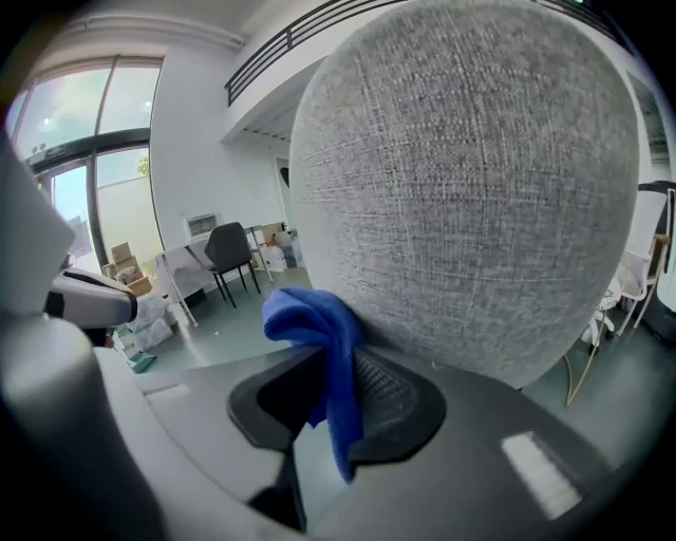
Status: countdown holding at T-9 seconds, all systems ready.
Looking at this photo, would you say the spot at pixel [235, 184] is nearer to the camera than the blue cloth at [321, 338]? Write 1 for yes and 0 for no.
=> 0
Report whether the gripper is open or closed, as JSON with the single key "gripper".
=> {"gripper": "closed"}
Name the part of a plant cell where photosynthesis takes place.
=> The chloroplast
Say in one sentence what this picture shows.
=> A gripper pinches a blue cloth beside a large grey fabric-covered object, in a bright room with tall windows, chairs and an upper-level railing.
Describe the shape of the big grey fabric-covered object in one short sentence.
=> It is broad and rounded, with a curved outline.
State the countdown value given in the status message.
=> T-9 seconds
